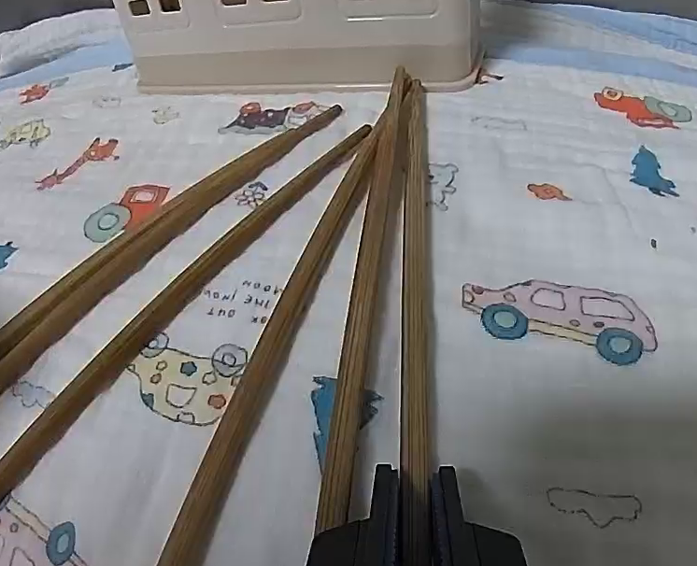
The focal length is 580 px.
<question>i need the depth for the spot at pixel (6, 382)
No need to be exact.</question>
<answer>That's 0.17 m.</answer>
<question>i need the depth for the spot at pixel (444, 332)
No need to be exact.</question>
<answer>That's 0.16 m.</answer>
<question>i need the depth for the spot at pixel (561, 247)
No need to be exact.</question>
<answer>That's 0.17 m.</answer>
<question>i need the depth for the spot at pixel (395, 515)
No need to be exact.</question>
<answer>That's 0.10 m.</answer>
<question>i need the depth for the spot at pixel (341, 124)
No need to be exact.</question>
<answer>That's 0.24 m.</answer>
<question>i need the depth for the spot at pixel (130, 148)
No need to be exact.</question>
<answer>That's 0.26 m.</answer>
